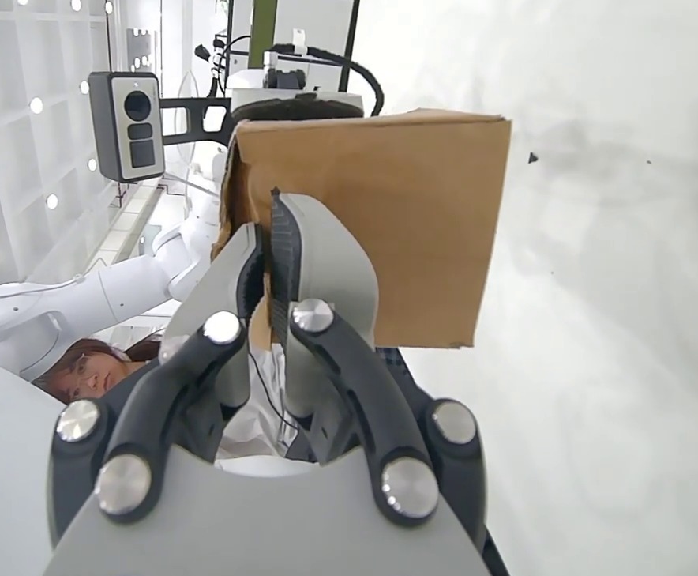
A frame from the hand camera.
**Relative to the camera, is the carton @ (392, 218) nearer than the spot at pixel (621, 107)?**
yes

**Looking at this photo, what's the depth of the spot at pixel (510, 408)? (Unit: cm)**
30.3 cm

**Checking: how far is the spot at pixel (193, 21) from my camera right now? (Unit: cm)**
513.4 cm

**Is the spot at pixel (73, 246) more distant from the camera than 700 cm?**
no

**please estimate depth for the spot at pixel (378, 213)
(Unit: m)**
0.137 m

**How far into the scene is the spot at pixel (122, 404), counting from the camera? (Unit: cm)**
7.4 cm

